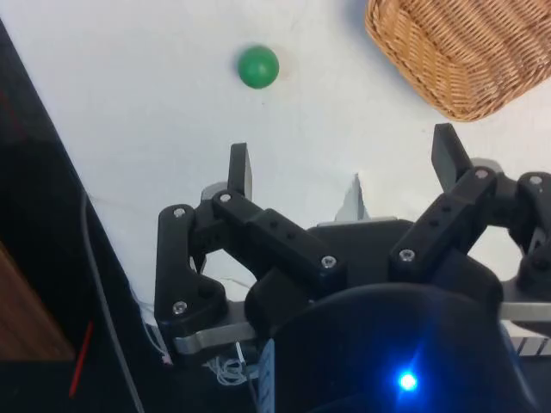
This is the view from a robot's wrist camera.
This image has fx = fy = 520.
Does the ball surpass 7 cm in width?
No
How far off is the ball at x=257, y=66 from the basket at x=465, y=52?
Approximately 21.8 cm
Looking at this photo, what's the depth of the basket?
Approximately 55.2 cm
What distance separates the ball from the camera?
Approximately 54.2 cm
